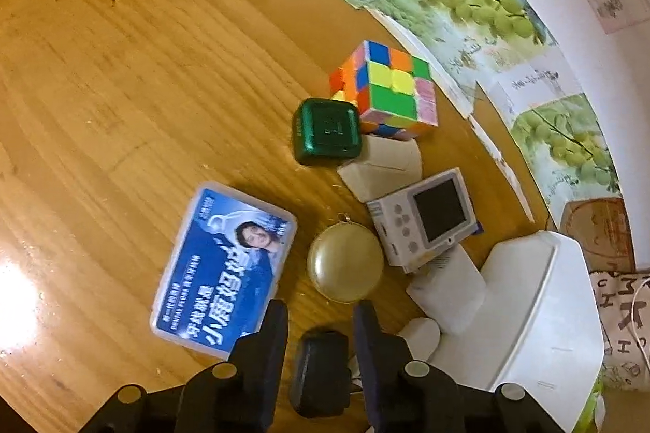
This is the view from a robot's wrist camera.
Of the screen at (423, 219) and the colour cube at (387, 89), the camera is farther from the screen.
